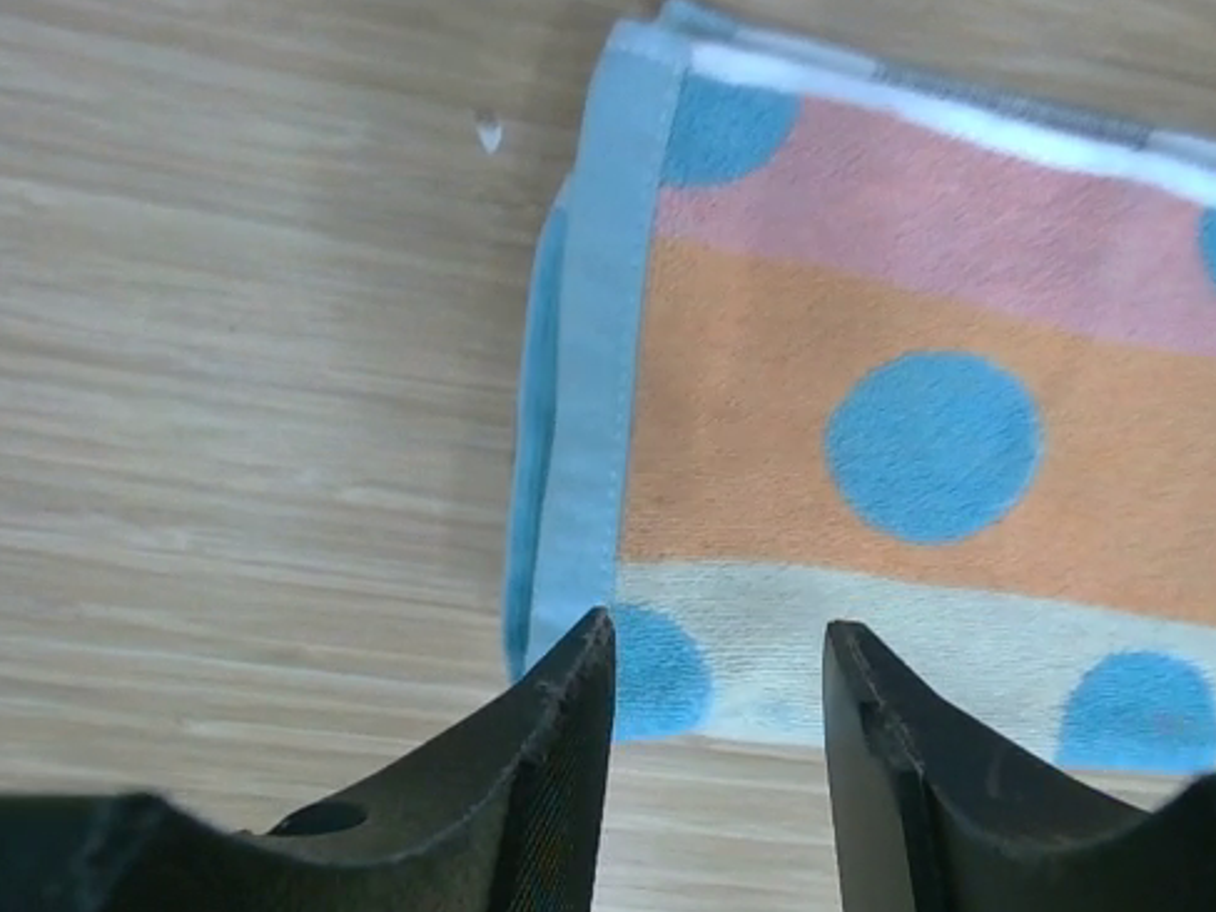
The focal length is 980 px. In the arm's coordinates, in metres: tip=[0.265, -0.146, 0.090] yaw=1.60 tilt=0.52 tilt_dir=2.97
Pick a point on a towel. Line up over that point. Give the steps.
Towel: at (1147, 422)
Where the gripper would land: (699, 516)
Gap right in the picture ≈ 0.097 m
Gap up in the picture ≈ 0.015 m
Picture right, in the arm's axes = (cos(yaw), sin(yaw)) = (cos(1.60), sin(1.60)) = (-0.029, 1.000)
Picture up, in the arm's axes = (-sin(yaw), cos(yaw)) = (-1.000, -0.029)
Move = gap right × picture right + gap up × picture up = 0.097 × (-0.029, 1.000) + 0.015 × (-1.000, -0.029) = (-0.018, 0.097) m
Target = tip + move = (0.265, -0.146) + (-0.018, 0.097) = (0.247, -0.049) m
Distance to move = √((-0.018)² + 0.097²) = 0.099 m
Lined up to begin with (within 0.02 m)? 0.099 ≥ 0.02, so no
